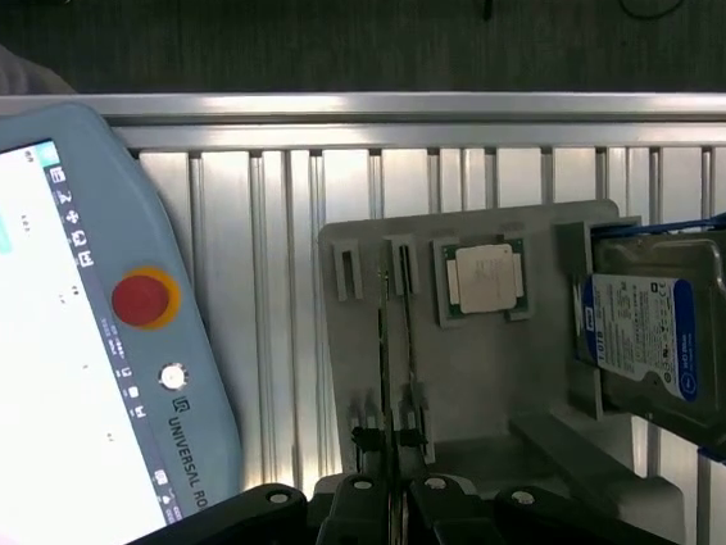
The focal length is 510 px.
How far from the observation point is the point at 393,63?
1.162 meters

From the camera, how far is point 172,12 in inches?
44.46

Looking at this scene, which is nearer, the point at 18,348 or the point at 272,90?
the point at 18,348

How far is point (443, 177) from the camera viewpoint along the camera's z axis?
346 mm

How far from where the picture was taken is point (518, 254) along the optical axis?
0.331m

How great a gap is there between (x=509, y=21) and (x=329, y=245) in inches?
42.81

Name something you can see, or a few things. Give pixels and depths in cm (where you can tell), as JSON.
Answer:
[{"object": "CPU", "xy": [484, 278], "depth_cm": 32.7}, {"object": "ram", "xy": [386, 345]}]

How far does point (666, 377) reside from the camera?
0.816 ft

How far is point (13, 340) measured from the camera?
0.986ft

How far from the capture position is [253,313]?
0.339 m

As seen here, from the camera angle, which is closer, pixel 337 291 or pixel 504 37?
pixel 337 291

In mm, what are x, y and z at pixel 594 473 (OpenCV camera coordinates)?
(113, 99, 242)

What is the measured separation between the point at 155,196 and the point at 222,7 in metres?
1.010

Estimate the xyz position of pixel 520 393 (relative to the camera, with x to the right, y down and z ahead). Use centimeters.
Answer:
(10.8, 8.3, 34.4)

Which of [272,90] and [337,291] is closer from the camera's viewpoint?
[337,291]

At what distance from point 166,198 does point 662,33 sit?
4.385ft

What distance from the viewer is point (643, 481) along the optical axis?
217 mm

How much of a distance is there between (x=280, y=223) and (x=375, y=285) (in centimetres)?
7.6
